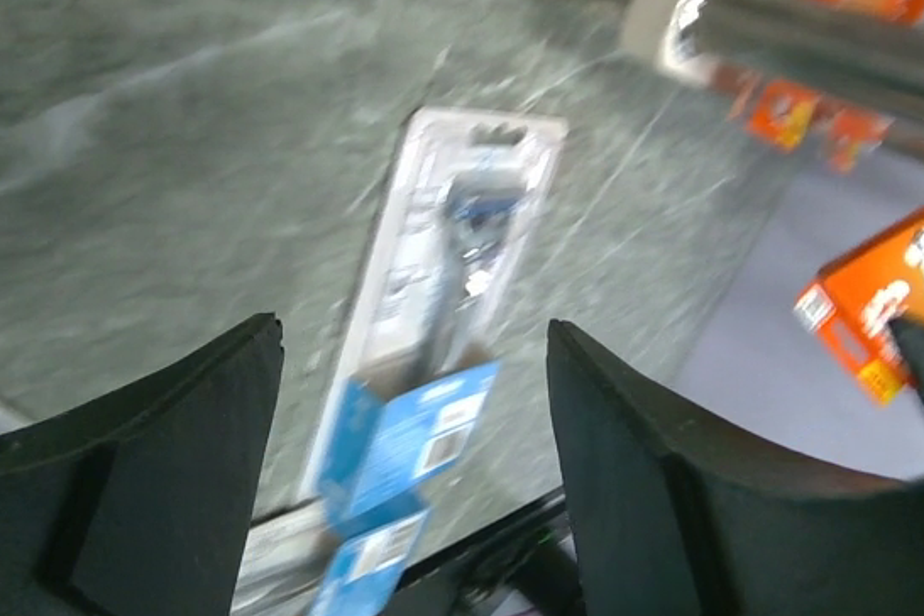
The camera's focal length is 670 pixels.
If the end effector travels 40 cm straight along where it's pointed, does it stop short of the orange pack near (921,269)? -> No
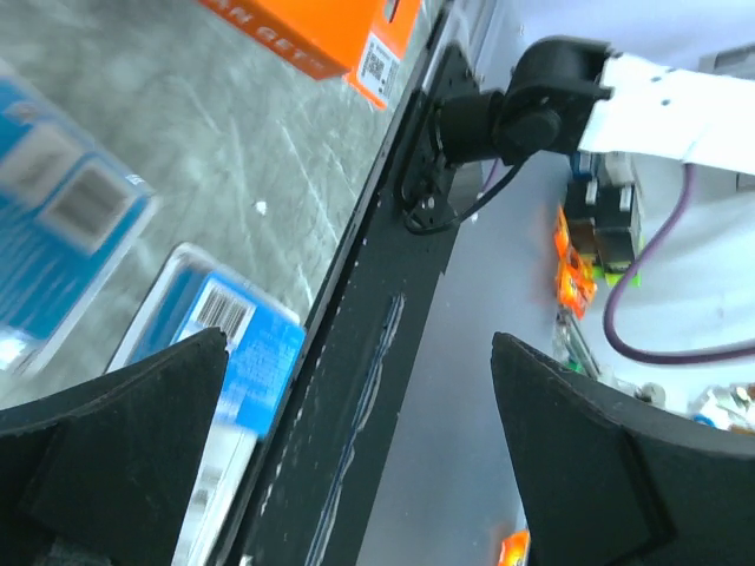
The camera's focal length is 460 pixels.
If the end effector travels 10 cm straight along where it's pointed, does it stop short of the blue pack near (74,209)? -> No
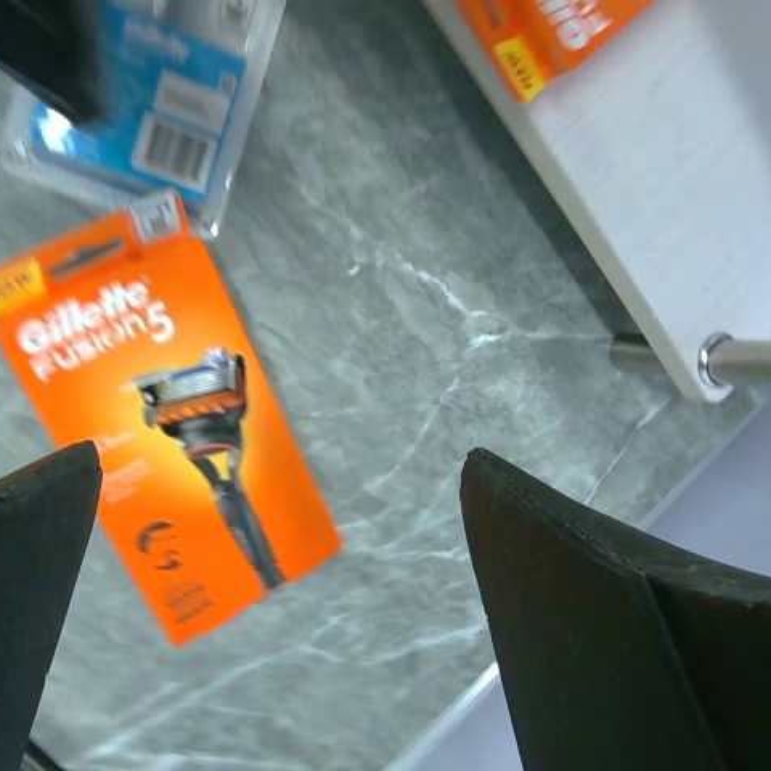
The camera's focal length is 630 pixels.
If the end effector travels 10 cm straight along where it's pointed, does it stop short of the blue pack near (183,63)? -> Yes
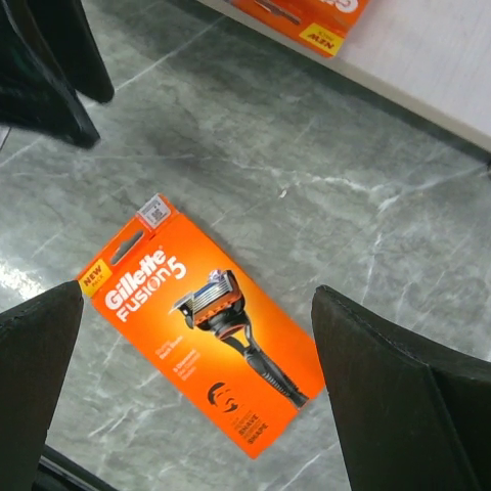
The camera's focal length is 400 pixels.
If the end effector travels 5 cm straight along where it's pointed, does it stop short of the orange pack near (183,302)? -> Yes
